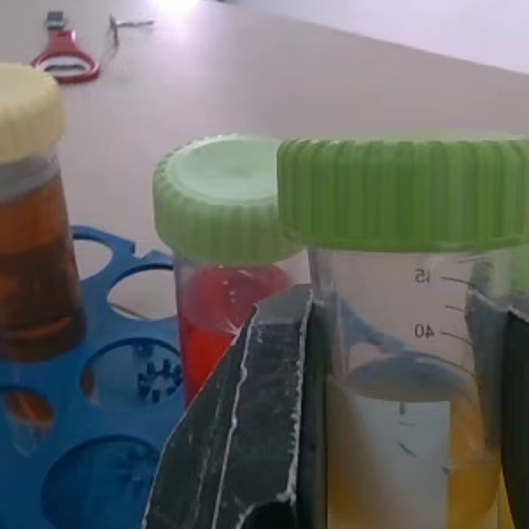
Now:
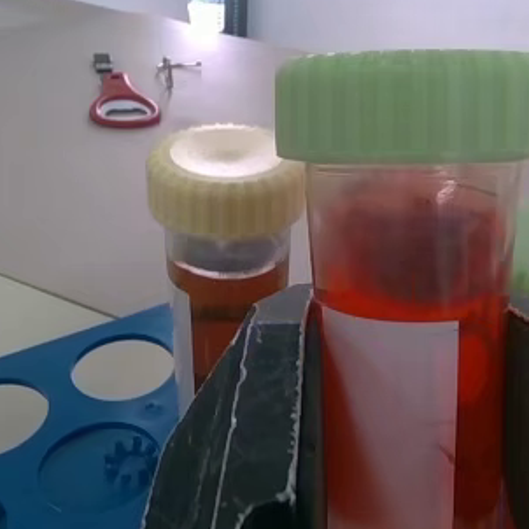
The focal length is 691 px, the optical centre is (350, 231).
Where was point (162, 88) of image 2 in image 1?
[108, 45]
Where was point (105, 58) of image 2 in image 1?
[59, 16]
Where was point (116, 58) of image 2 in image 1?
[70, 16]
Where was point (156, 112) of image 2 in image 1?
[96, 68]
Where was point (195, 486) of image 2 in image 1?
on the gripper
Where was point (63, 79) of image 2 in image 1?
[15, 36]
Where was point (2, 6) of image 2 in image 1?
out of view
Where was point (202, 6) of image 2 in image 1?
out of view
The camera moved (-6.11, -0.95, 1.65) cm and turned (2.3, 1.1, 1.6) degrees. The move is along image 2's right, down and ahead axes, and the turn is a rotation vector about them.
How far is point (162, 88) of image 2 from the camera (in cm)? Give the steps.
In image 1: (108, 45)
Lens distortion: small
With the camera's turn undone = (108, 45) rotated by (-2.3, -1.1, -1.6) degrees = (91, 80)
Shift in x = 91 − 162 = -71 px
Pixels from centre = 91 − 350 = -259 px
Depth = (focal length × move right − pixels from centre × move ahead) ÷ shift = (691 × (-6.11) − (-259) × 1.65) ÷ (-71) = (-4222.01 − (-427.35)) ÷ (-71) = -3794.66 ÷ (-71) = 53.4 cm
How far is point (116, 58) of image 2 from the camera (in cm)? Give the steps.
In image 1: (70, 16)
Lens distortion: small
With the camera's turn undone = (70, 16) rotated by (-2.3, -1.1, -1.6) degrees = (52, 52)
Shift in x = 52 − 116 = -64 px
Pixels from centre = 52 − 350 = -298 px
Depth = (focal length × move right − pixels from centre × move ahead) ÷ shift = (691 × (-6.11) − (-298) × 1.65) ÷ (-64) = (-4222.01 − (-491.7)) ÷ (-64) = -3730.31 ÷ (-64) = 58.3 cm
